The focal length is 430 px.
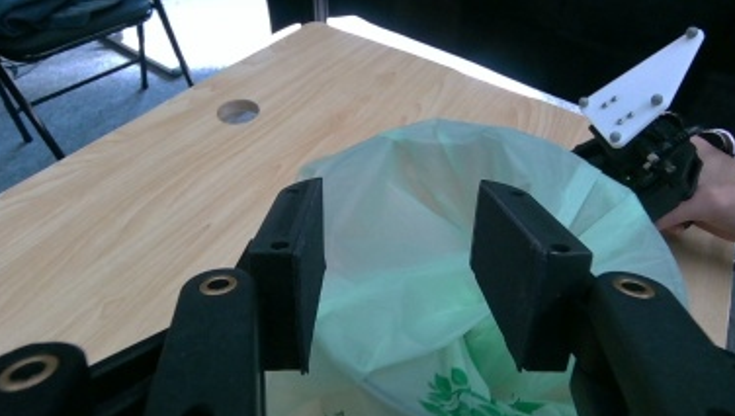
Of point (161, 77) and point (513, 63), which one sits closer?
point (513, 63)

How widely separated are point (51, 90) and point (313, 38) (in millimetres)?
1422

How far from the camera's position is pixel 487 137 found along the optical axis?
217 mm

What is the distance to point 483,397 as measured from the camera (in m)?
0.15

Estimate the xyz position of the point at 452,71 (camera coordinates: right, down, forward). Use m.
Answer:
(0.117, -0.188, 0.582)

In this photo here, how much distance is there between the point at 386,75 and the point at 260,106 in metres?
0.17

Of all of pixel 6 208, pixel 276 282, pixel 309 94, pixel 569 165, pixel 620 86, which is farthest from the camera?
pixel 309 94

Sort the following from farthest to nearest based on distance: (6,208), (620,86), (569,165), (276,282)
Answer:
(6,208), (620,86), (569,165), (276,282)

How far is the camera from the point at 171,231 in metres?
0.38

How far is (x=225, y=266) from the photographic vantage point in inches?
14.10

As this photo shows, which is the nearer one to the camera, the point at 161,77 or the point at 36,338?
the point at 36,338

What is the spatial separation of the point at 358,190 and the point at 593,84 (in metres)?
1.29

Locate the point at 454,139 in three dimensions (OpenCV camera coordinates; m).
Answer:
(0.046, -0.036, 0.225)

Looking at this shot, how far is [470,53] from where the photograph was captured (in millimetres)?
1476

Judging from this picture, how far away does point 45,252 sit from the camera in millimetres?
360

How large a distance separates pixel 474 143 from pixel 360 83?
0.36 meters

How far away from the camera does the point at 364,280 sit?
0.570 ft

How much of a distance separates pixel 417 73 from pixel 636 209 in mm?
421

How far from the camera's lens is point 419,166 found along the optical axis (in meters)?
0.23

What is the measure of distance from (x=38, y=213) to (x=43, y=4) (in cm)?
83.7

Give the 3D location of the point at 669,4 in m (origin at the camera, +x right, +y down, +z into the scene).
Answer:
(0.739, -0.498, 1.033)

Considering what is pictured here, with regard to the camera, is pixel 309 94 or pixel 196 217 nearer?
pixel 196 217

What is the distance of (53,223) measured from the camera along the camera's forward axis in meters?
0.38
